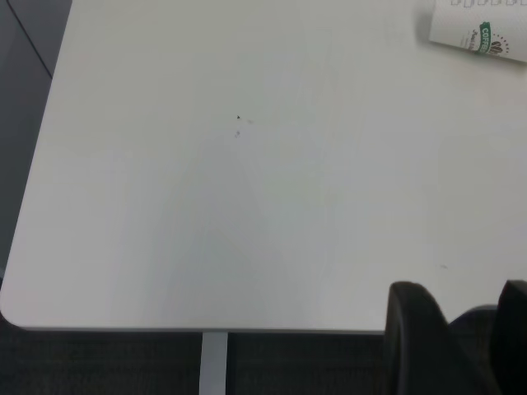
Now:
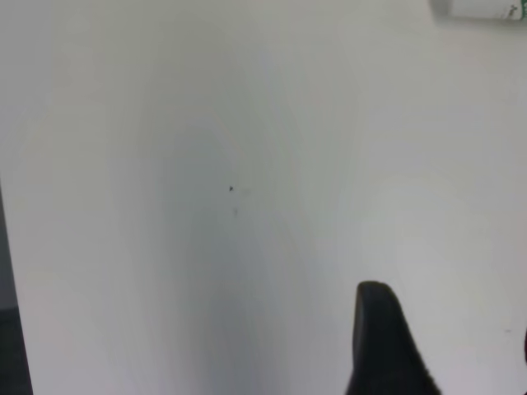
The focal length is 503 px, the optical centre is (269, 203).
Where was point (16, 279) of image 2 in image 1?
[38, 149]
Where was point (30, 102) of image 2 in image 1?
[100, 31]
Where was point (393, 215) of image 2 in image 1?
[367, 166]
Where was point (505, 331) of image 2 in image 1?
[445, 271]
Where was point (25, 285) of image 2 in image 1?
[44, 154]
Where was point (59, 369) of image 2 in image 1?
[47, 225]
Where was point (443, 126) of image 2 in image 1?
[420, 113]
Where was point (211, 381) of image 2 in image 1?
[179, 262]
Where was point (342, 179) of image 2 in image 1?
[332, 133]
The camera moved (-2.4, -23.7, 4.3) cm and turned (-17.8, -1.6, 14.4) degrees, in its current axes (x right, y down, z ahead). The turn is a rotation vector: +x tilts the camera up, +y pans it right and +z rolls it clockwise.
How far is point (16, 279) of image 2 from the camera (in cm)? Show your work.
In image 1: (38, 149)
Lens distortion: small
Corrected for the turn = (38, 149) rotated by (17.8, 1.6, -14.4) degrees = (13, 47)
Disparity in y = 47 − 279 = -232 px
Pixels from centre = 47 − 203 = -156 px
Depth = (focal length × move down − pixels from centre × move ahead) ÷ disparity = (503 × (-23.7) − (-156) × 4.3) ÷ (-232) = (-11921.1 − (-670.8)) ÷ (-232) = -11250.3 ÷ (-232) = 48.5 cm
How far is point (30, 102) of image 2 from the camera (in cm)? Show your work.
In image 1: (100, 31)
Lens distortion: small
Corrected for the turn = (100, 31) rotated by (17.8, 1.6, -14.4) degrees = (26, -109)
Disparity in y = -109 − 102 = -211 px
Pixels from centre = -109 − 203 = -312 px
Depth = (focal length × move down − pixels from centre × move ahead) ÷ disparity = (503 × (-23.7) − (-312) × 4.3) ÷ (-211) = (-11921.1 − (-1341.6)) ÷ (-211) = -10579.5 ÷ (-211) = 50.1 cm
